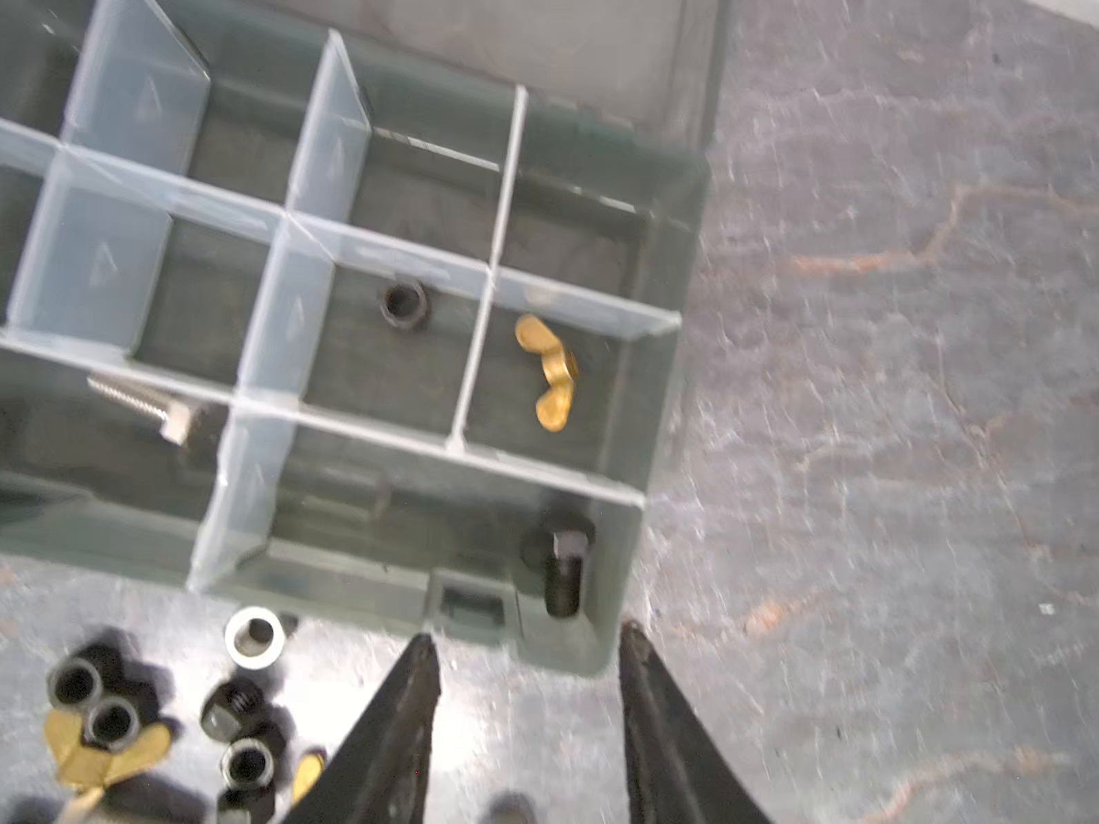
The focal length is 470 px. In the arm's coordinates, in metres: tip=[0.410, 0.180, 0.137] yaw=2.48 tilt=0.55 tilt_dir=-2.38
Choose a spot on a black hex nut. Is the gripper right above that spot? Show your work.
Black hex nut: pixel (402, 304)
Spot straight below the gripper: (502, 541)
Offset right in the picture ≈ -0.047 m
Offset up in the picture ≈ 0.101 m
Picture right, in the arm's axes = (cos(yaw), sin(yaw)) = (cos(2.48), sin(2.48)) = (-0.789, 0.614)
Picture up, in the arm's axes = (-sin(yaw), cos(yaw)) = (-0.614, -0.789)
Move = offset right × picture right + offset up × picture up = -0.047 × (-0.789, 0.614) + 0.101 × (-0.614, -0.789) = (-0.025, -0.109) m
New position = tip + move = (0.410, 0.180) + (-0.025, -0.109) = (0.385, 0.071) m
Length of the move = √((-0.025)² + (-0.109)²) = 0.112 m
Lined up (within 0.02 m)? 0.112 ≥ 0.02, so no
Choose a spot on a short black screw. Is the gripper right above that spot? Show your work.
Short black screw: pixel (565, 571)
Spot straight below the gripper: (502, 541)
Offset right in the picture ≈ 0.025 m
Offset up in the picture ≈ -0.008 m
Picture right, in the arm's axes = (cos(yaw), sin(yaw)) = (cos(2.48), sin(2.48)) = (-0.789, 0.614)
Picture up, in the arm's axes = (-sin(yaw), cos(yaw)) = (-0.614, -0.789)
Move = offset right × picture right + offset up × picture up = 0.025 × (-0.789, 0.614) + (-0.008) × (-0.614, -0.789) = (-0.015, 0.022) m
New position = tip + move = (0.410, 0.180) + (-0.015, 0.022) = (0.395, 0.202) m
Length of the move = √((-0.015)² + 0.022²) = 0.027 m
Lined up (within 0.02 m)? 0.027 ≥ 0.02, so no
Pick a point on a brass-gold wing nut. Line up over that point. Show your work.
Brass-gold wing nut: pixel (560, 369)
Spot straight below the gripper: (502, 541)
Offset right in the picture ≈ 0.023 m
Offset up in the picture ≈ 0.073 m
Picture right, in the arm's axes = (cos(yaw), sin(yaw)) = (cos(2.48), sin(2.48)) = (-0.789, 0.614)
Picture up, in the arm's axes = (-sin(yaw), cos(yaw)) = (-0.614, -0.789)
Move = offset right × picture right + offset up × picture up = 0.023 × (-0.789, 0.614) + 0.073 × (-0.614, -0.789) = (-0.063, -0.043) m
New position = tip + move = (0.410, 0.180) + (-0.063, -0.043) = (0.347, 0.137) m
Length of the move = √((-0.063)² + (-0.043)²) = 0.076 m
Already lined up (within 0.02 m)? 0.076 ≥ 0.02, so no
